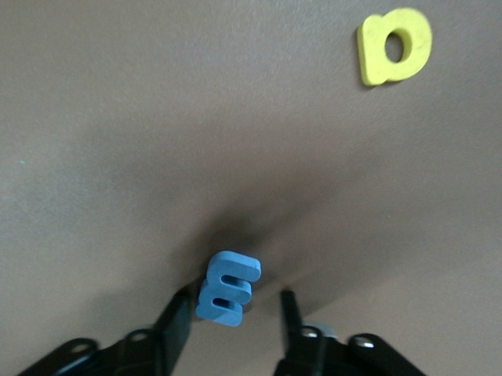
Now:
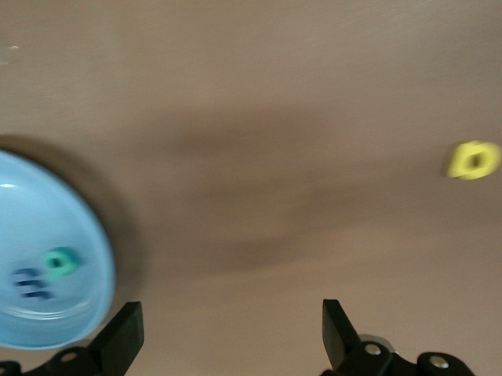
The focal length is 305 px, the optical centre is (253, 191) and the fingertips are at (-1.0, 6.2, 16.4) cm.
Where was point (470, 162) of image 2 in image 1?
[391, 49]
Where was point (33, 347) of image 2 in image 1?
out of view
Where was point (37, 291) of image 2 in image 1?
out of view
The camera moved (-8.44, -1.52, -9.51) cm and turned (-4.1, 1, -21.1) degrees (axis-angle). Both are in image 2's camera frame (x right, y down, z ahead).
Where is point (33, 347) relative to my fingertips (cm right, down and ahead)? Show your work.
Same point in image 1: out of view, so can't triangulate
Depth ≈ 28.6 cm
Right of the camera ≈ -20.9 cm
Down from the camera ≈ 14.8 cm
Offset = (right, down, depth) − fingertips = (-20.9, 14.8, 28.6) − (-1.0, 6.2, 16.4) = (-19.9, 8.6, 12.2) cm
Between the fingers? no
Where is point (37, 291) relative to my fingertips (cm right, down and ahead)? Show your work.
Same point in image 1: out of view, so can't triangulate
Depth ≈ 28.6 cm
Right of the camera ≈ -20.5 cm
Down from the camera ≈ 9.5 cm
Offset = (right, down, depth) − fingertips = (-20.5, 9.5, 28.6) − (-1.0, 6.2, 16.4) = (-19.5, 3.3, 12.2) cm
Between the fingers? no
